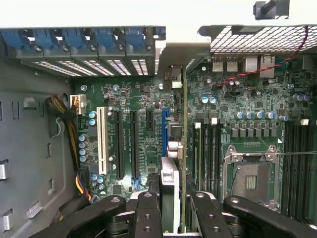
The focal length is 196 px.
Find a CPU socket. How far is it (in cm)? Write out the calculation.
Pixel: (250, 178)
Endpoints: (222, 176), (278, 177)
Apparent size = √((278 − 222)² + (177 − 176)²) = 56 px
Actual size ≈ 7.6 cm
Distance = focal length × actual size ÷ apparent size = 196 × 7.6 ÷ 56 = 26.6 cm
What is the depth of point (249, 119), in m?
0.254
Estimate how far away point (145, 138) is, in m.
0.254
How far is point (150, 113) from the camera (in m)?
0.245
